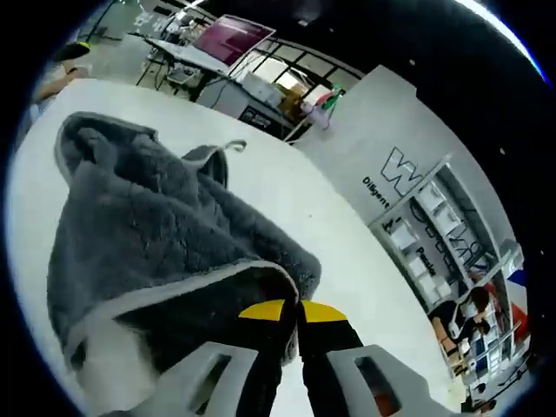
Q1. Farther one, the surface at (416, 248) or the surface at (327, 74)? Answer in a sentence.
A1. Checking the surface at (416, 248) against the surface at (327, 74), the farther from the camera turns out to be the surface at (327, 74).

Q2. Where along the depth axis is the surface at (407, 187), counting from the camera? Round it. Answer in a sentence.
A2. The estimated depth of the surface at (407, 187) from the camera is 2.2 metres.

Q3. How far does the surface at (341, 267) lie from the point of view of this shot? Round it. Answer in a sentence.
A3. The surface at (341, 267) lies at roughly 0.4 metres from the camera.

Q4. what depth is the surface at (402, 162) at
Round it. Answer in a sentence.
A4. The range from the camera to the surface at (402, 162) is 2.1 metres.

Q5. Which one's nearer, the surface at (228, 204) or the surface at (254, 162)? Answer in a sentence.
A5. In this photo, of the surface at (228, 204) and the surface at (254, 162), the one closer to the camera is the surface at (228, 204).

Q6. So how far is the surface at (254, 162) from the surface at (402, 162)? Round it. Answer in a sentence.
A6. As the crow flies, the surface at (254, 162) to the surface at (402, 162) is 2.5 metres.

